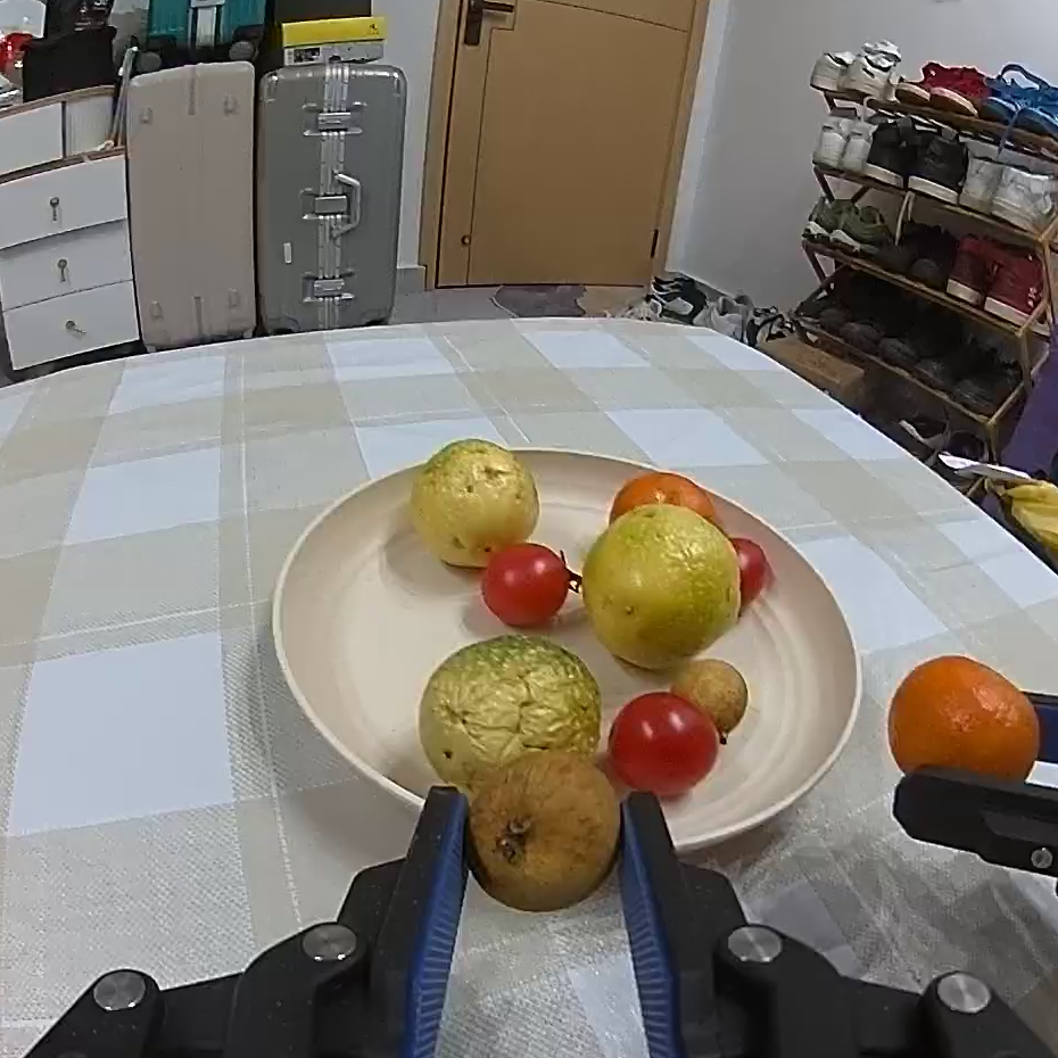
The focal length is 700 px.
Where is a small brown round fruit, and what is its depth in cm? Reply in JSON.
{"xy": [544, 832], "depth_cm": 11.4}
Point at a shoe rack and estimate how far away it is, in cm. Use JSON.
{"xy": [936, 234], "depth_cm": 137.2}
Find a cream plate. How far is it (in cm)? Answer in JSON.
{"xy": [333, 644], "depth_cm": 25.1}
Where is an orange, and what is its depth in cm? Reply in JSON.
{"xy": [961, 718], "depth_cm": 15.2}
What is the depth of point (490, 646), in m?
0.197
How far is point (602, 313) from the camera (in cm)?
221.3
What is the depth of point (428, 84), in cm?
174.5
